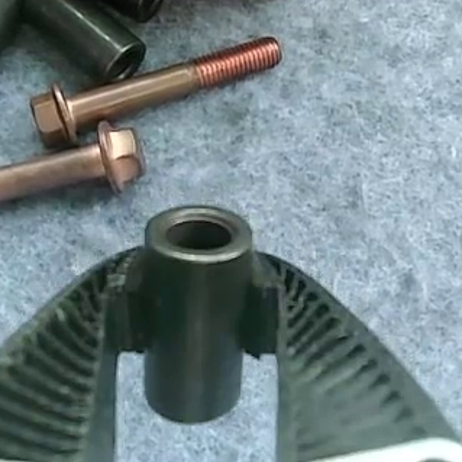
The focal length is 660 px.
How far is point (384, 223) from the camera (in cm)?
19.0
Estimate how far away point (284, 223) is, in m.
0.188
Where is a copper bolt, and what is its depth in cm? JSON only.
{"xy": [63, 118], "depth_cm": 17.8}
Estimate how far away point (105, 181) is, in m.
0.189
